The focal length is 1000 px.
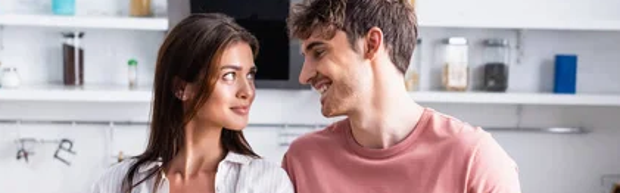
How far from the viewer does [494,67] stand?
3.84 meters

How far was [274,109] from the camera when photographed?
13.0ft

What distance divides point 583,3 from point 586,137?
0.54m

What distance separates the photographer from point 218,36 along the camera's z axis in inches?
67.6

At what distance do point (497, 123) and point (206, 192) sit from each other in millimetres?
2440

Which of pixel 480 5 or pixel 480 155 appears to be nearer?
pixel 480 155

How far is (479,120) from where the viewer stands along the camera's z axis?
4.01 meters

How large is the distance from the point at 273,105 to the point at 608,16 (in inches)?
54.4

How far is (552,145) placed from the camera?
402 centimetres

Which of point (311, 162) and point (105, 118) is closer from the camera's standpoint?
point (311, 162)

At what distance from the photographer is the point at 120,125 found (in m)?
3.96

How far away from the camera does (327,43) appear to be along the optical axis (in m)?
1.70

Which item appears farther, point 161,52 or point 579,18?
point 579,18

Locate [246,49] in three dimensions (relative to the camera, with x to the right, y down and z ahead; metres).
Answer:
(-0.11, -0.08, 1.76)

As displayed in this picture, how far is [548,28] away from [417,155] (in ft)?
7.20

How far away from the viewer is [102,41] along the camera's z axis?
3926 millimetres

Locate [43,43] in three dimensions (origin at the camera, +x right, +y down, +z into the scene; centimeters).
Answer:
(-103, -21, 392)

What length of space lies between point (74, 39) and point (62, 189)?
24.0 inches

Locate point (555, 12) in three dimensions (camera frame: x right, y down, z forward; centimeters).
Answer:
(98, -33, 394)

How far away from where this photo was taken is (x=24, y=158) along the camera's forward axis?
157 inches

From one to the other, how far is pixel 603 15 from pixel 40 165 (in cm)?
231
